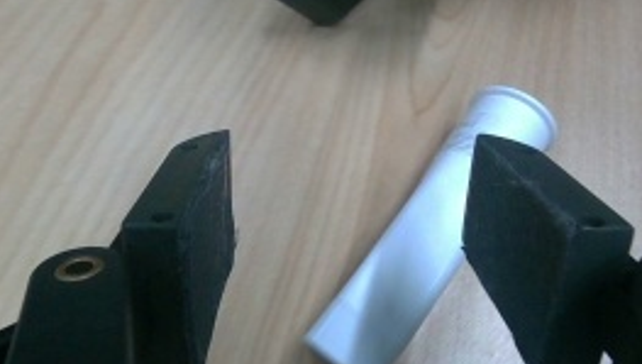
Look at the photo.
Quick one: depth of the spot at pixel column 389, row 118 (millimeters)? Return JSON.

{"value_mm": 175}

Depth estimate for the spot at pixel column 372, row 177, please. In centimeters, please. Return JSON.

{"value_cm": 16.4}

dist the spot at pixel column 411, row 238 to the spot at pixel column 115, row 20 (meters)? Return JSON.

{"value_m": 0.138}

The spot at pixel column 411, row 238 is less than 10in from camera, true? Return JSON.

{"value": true}

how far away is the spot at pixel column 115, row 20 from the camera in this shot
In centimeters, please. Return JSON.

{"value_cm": 19.6}

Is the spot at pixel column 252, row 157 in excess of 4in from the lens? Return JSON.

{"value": true}

